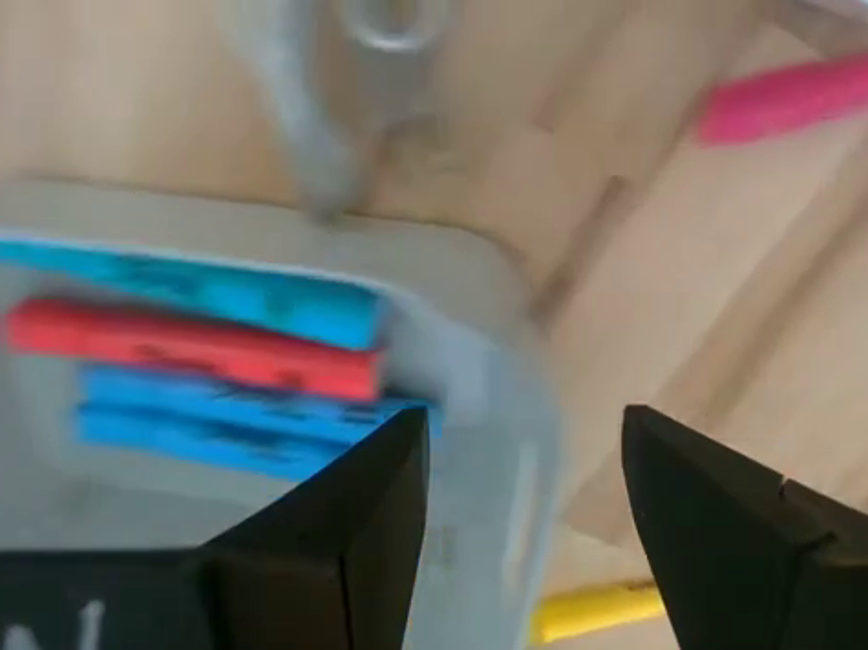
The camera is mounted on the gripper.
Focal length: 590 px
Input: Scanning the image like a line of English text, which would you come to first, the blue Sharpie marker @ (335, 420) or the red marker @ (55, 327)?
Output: the red marker
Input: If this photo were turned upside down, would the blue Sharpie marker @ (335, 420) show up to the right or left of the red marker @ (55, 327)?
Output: left
